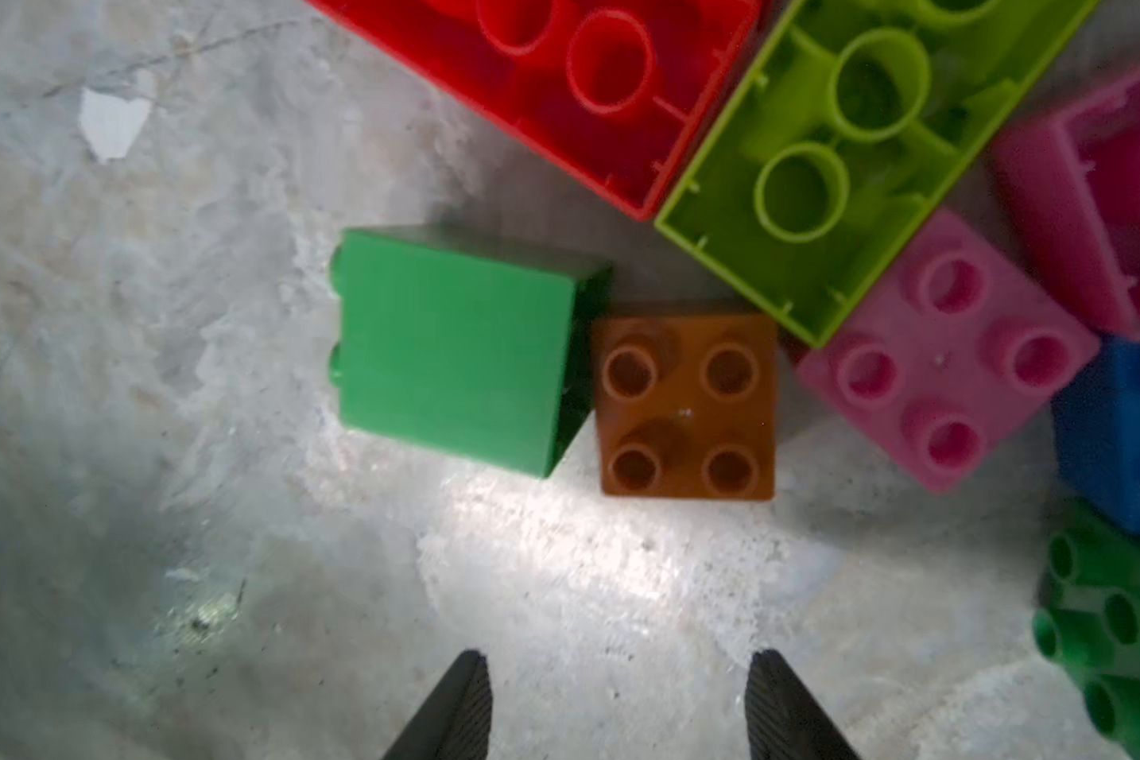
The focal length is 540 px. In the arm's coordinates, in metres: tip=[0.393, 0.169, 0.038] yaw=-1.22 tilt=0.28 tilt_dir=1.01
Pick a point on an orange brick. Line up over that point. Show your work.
Orange brick: pixel (688, 404)
Going straight down, the gripper lands at: (634, 570)
Gap right in the picture ≈ 0.011 m
Gap up in the picture ≈ 0.046 m
Picture right, in the arm's axes = (cos(yaw), sin(yaw)) = (cos(-1.22), sin(-1.22)) = (0.344, -0.939)
Picture up, in the arm's axes = (-sin(yaw), cos(yaw)) = (0.939, 0.344)
Move = gap right × picture right + gap up × picture up = 0.011 × (0.344, -0.939) + 0.046 × (0.939, 0.344) = (0.047, 0.005) m
Goal = tip + move = (0.393, 0.169) + (0.047, 0.005) = (0.440, 0.174) m
Distance to move = √(0.047² + 0.005²) = 0.047 m
Already lined up (within 0.02 m)? 0.047 ≥ 0.02, so no
